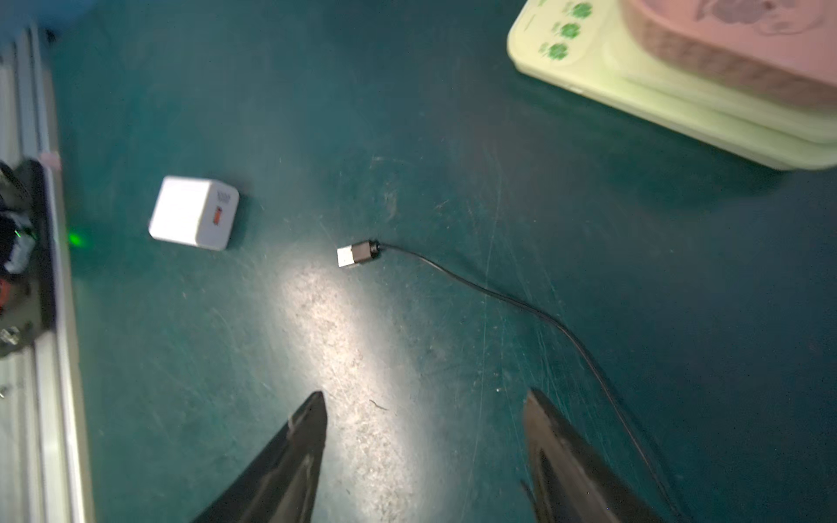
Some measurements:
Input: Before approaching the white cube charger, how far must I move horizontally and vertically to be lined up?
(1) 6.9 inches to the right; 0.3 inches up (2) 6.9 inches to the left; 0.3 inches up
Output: (2) 6.9 inches to the left; 0.3 inches up
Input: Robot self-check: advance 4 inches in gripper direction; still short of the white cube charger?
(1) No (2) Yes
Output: (2) Yes
